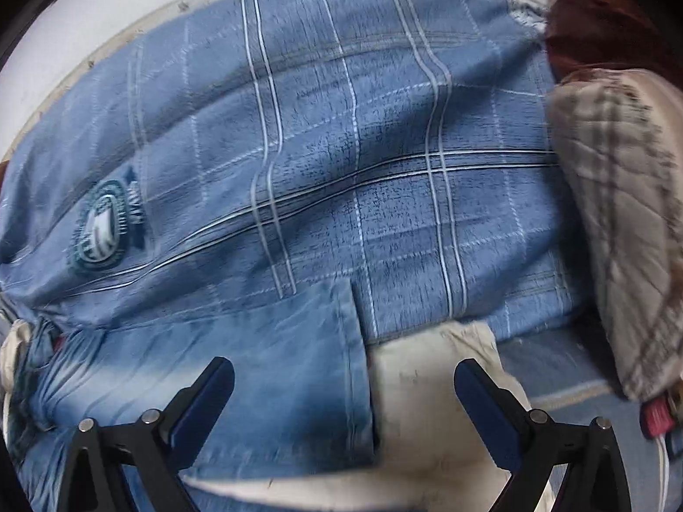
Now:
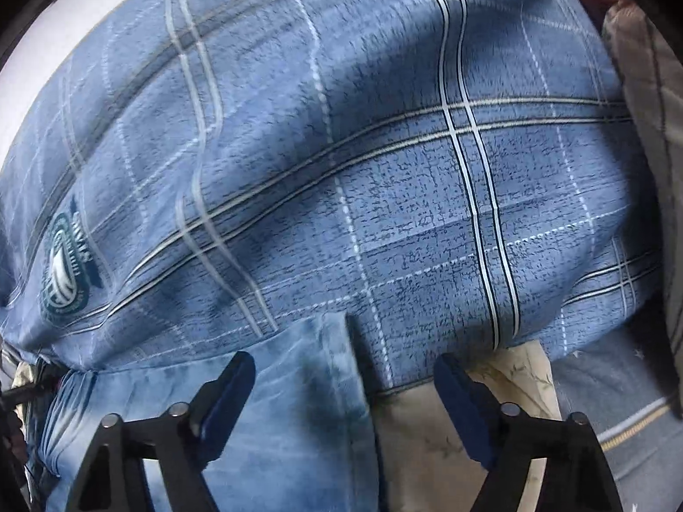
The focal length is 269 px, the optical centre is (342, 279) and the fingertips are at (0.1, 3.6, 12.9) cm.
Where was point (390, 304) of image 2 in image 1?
[379, 277]
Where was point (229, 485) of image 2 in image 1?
[241, 415]
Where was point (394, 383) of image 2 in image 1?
[378, 334]
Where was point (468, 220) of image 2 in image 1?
[433, 227]
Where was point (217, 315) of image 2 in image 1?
[253, 276]
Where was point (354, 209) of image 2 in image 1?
[362, 212]
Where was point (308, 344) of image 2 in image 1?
[322, 298]
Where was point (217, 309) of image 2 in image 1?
[254, 271]
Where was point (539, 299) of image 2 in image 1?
[480, 281]
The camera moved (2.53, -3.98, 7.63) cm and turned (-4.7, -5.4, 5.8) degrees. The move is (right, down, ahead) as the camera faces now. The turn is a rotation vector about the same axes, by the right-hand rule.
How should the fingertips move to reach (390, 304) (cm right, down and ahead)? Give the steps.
Same point in image 1: (379, 277)
Lens distortion: small
With the camera's turn undone = (379, 277) rotated by (4.7, 5.4, -5.8) degrees = (404, 250)
Parallax in y = 250 - 304 = -54 px
Pixels from centre = 250 - 279 = -29 px
Depth = (focal length · move down - pixels from centre · move ahead) / parallax = (269 · (-3.98) - (-29) · 7.63) / (-54) = (-1070.62 - (-221.27)) / (-54) = -849.35 / (-54) = 15.7 cm
Right of the camera = (x - centre x) · depth / focal length = (390 - 342) · 15.7 / 269 = 2.8 cm
Down from the camera = (y - centre y) · depth / focal length = (304 - 279) · 15.7 / 269 = 1.5 cm
Offset = (right, down, depth) - fingertips = (2.8, 1.5, 15.7) - (0.1, 3.6, 12.9) = (2.7, -2.1, 2.8) cm
Is that point where the fingertips would close? no
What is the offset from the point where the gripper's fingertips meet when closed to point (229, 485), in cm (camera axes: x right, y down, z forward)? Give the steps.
Same point in image 1: (241, 415)
Lens distortion: too large to triangulate
Depth by eye ≈ 14.0 cm
Right of the camera ≈ -8.2 cm
Down from the camera ≈ 15.1 cm
Offset = (right, down, depth) - fingertips = (-8.2, 15.1, 14.0) - (0.1, 3.6, 12.9) = (-8.3, 11.5, 1.1) cm
Is that point where the fingertips would close? no
